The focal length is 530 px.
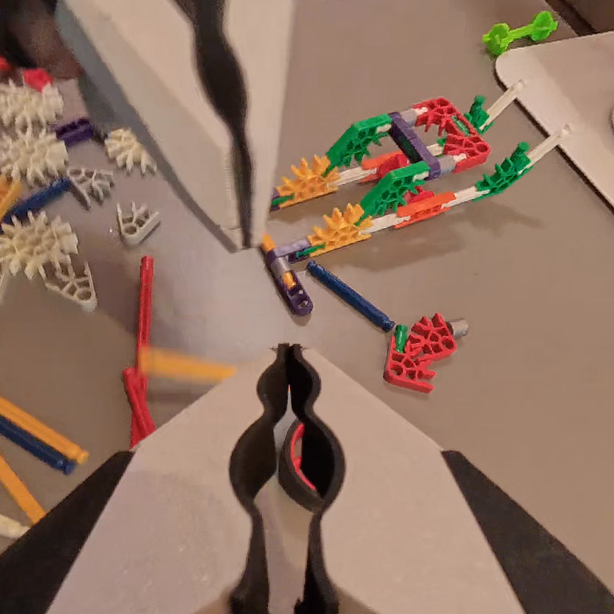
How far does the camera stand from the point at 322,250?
0.966ft

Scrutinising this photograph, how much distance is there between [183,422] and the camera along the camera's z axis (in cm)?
9.8

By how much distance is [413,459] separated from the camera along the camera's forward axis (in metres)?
0.090

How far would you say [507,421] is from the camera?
9.90 inches

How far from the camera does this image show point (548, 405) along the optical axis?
0.854 feet

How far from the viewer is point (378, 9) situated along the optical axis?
17.64 inches
